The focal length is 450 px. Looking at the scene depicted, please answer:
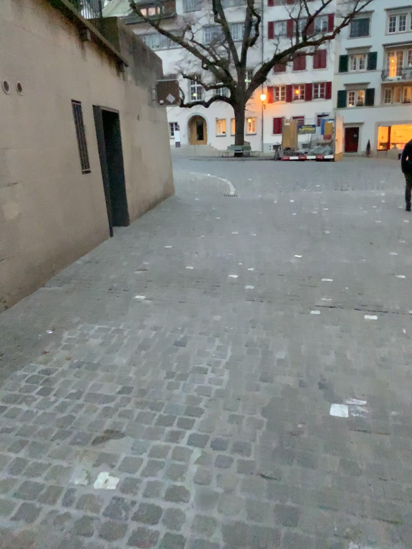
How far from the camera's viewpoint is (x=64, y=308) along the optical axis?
12.6ft

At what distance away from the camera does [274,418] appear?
7.50 ft

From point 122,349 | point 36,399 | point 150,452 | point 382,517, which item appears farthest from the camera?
point 122,349

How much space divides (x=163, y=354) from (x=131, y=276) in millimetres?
1868

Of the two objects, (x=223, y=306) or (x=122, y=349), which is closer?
(x=122, y=349)

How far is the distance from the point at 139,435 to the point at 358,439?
103 cm

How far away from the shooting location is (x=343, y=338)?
3.21m

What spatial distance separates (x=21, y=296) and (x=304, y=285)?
2650mm

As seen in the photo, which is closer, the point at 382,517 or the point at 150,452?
the point at 382,517

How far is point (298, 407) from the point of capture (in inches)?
93.5

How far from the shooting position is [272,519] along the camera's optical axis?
1665 mm

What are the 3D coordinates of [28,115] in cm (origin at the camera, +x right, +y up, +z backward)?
(-172, 148, -439)

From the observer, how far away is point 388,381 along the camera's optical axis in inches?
104

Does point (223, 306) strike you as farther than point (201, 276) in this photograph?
No

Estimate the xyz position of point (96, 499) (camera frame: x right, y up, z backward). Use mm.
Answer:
(-419, -893, -1749)

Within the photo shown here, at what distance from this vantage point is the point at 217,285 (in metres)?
4.43

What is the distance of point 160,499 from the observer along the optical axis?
1.75m

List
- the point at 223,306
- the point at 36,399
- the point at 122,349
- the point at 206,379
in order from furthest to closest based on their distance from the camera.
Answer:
1. the point at 223,306
2. the point at 122,349
3. the point at 206,379
4. the point at 36,399

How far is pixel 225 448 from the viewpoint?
2.06 meters

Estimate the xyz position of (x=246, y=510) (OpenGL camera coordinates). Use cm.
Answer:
(16, -91, -171)

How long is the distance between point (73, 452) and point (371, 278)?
3538 mm

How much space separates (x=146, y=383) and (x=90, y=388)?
313 mm

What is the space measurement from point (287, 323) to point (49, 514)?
222 cm
